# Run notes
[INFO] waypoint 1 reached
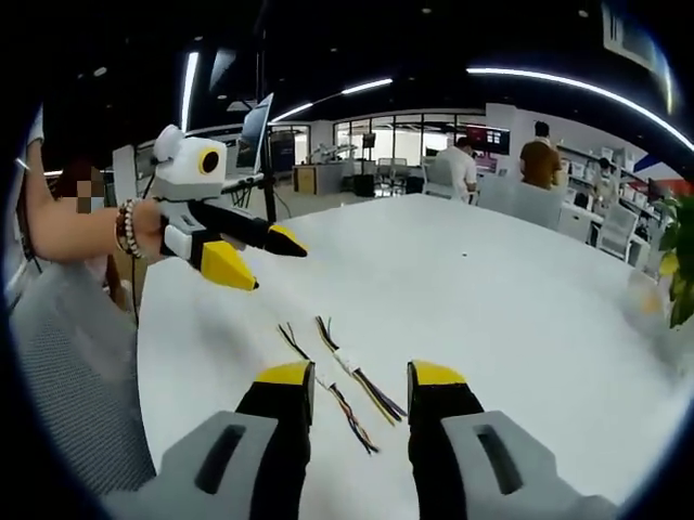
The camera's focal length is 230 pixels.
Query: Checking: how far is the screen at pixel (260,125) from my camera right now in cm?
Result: 52.7
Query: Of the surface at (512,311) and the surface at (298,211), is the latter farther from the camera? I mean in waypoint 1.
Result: Yes.
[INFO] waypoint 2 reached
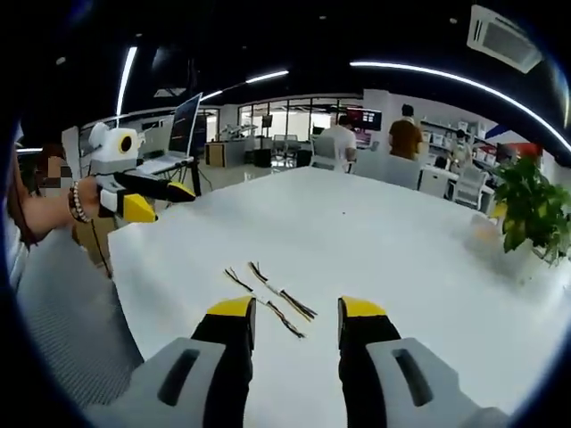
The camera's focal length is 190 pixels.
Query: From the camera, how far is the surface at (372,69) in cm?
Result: 320.3
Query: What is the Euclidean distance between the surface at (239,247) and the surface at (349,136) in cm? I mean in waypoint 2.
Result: 215.6
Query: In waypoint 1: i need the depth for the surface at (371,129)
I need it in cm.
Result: 545.7
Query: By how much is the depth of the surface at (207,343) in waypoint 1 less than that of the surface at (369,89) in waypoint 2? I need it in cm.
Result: 399.8
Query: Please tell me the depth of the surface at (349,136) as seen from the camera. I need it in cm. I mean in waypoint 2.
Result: 209.2
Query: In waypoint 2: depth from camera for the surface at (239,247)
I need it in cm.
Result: 38.8
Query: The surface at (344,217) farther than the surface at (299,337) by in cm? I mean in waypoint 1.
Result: 45.3
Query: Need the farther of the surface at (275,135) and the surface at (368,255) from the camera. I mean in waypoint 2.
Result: surface at (275,135)
